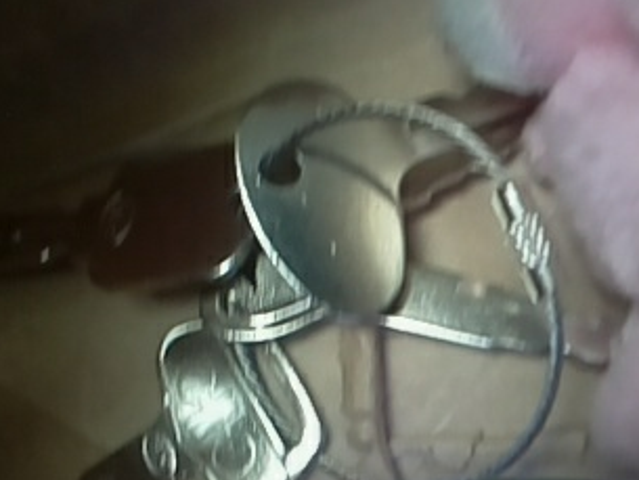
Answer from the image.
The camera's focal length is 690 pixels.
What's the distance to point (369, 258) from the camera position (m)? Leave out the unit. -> 0.094
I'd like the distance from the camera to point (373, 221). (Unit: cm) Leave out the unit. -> 9.5
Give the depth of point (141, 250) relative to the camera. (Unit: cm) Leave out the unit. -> 10.4
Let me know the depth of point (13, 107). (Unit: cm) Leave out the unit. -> 11.3
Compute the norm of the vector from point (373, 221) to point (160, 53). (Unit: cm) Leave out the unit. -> 4.3
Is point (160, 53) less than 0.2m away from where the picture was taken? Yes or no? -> Yes
